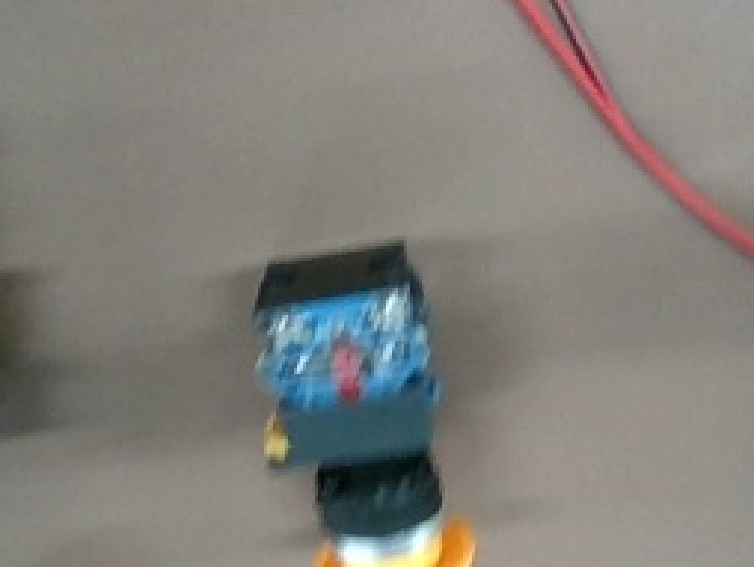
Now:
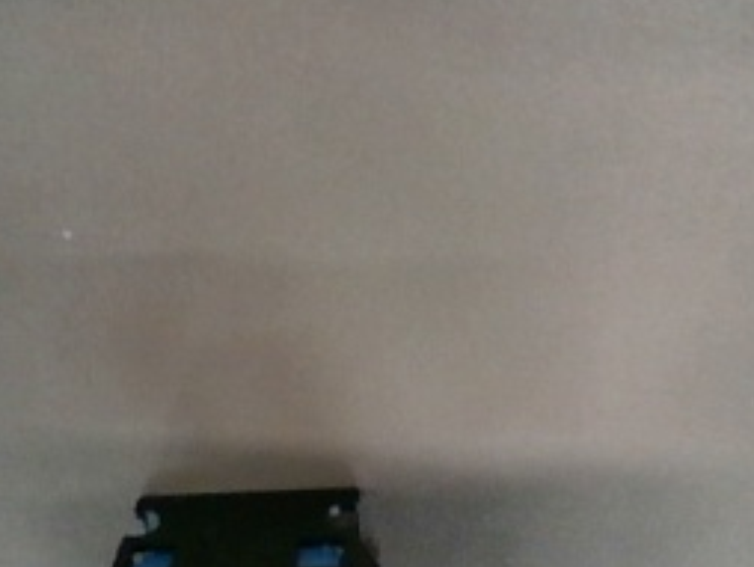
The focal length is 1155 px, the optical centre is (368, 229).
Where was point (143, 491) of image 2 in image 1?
out of view
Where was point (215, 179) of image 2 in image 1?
out of view
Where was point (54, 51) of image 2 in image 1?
out of view
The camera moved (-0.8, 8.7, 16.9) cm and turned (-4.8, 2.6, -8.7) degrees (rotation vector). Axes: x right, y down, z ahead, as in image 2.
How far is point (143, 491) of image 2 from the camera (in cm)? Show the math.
Match in image 1: out of view, so can't triangulate
Depth by eye ≈ 16.3 cm
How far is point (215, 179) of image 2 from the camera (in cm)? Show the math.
Match in image 1: out of view, so can't triangulate
Depth by eye ≈ 14.1 cm
